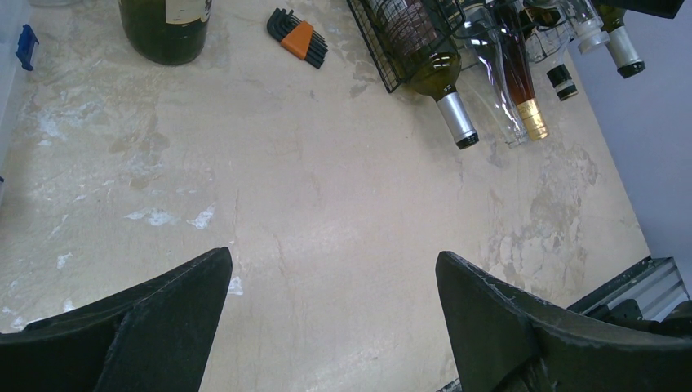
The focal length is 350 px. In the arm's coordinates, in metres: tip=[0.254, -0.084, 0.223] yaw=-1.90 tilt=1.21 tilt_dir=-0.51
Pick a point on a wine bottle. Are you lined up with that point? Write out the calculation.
Wine bottle: pixel (411, 24)
Where the gripper would land if lowered vertically: (243, 290)
Offset right in the picture: about 0.154 m
Offset up in the picture: about 0.314 m
Picture right, in the arm's axes = (cos(yaw), sin(yaw)) = (cos(-1.90), sin(-1.90)) = (-0.323, -0.946)
Picture up, in the arm's axes = (-sin(yaw), cos(yaw)) = (0.946, -0.323)
Move = offset right * picture right + offset up * picture up = 0.154 * (-0.323, -0.946) + 0.314 * (0.946, -0.323) = (0.247, -0.247) m
New position = tip + move = (0.254, -0.084) + (0.247, -0.247) = (0.501, -0.331) m
Distance to move = sqrt(0.247^2 + (-0.247)^2) = 0.349 m
Lined up (within 0.02 m)? 0.349 >= 0.02, so no
